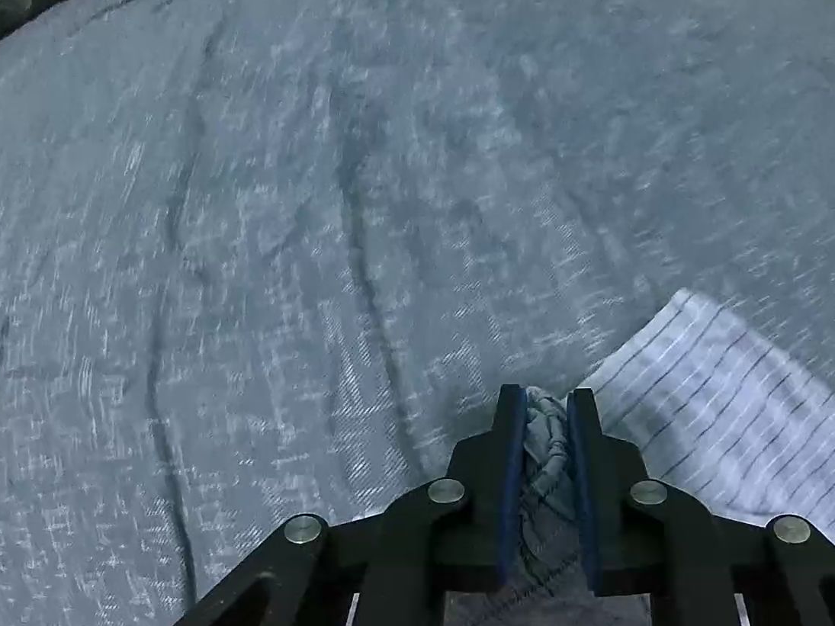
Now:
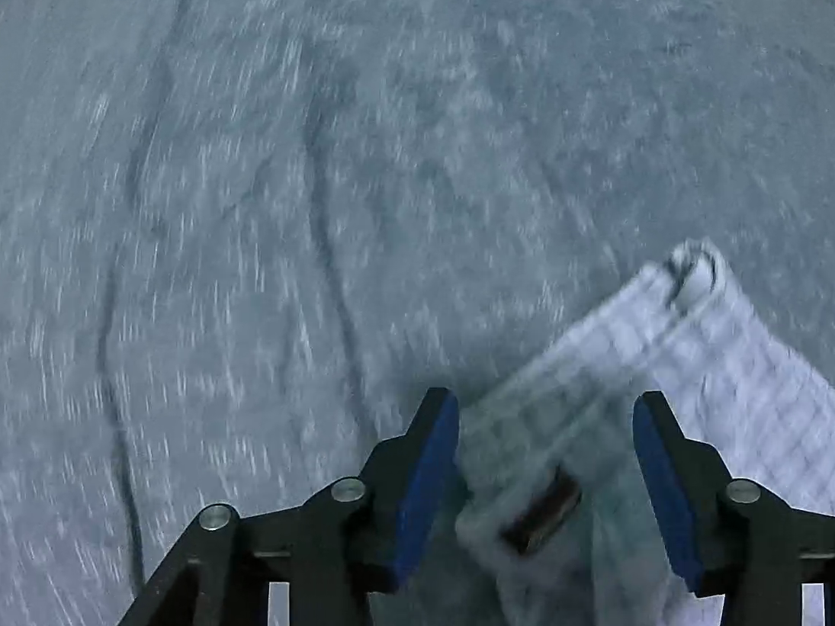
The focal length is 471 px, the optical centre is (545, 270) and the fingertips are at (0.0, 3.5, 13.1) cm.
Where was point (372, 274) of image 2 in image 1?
[413, 312]
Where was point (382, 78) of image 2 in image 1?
[411, 118]
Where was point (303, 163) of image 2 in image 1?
[340, 206]
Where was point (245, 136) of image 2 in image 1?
[281, 181]
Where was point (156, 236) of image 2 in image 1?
[200, 280]
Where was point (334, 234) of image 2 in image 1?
[374, 274]
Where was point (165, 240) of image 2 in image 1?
[209, 284]
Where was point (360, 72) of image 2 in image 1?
[389, 112]
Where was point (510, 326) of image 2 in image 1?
[549, 359]
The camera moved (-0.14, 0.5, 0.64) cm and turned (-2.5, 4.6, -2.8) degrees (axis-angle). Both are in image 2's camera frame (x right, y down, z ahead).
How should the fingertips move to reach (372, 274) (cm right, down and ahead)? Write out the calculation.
Match in image 1: (413, 312)
Lens distortion: too large to triangulate
Estimated depth: about 17.8 cm
Right of the camera: about -6.9 cm
Down from the camera: about 0.1 cm
From the fingertips = (right, down, depth) - fingertips = (-6.9, 0.1, 17.8) - (0.0, 3.5, 13.1) = (-6.9, -3.4, 4.7) cm
Between the fingers? no
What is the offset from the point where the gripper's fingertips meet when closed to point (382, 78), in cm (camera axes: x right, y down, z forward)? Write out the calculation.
Match in image 1: (411, 118)
Lens distortion: too large to triangulate
Estimated depth: about 23.1 cm
Right of the camera: about -8.9 cm
Down from the camera: about -10.6 cm
From the fingertips = (right, down, depth) - fingertips = (-8.9, -10.6, 23.1) - (0.0, 3.5, 13.1) = (-8.9, -14.1, 10.0) cm
Between the fingers? no
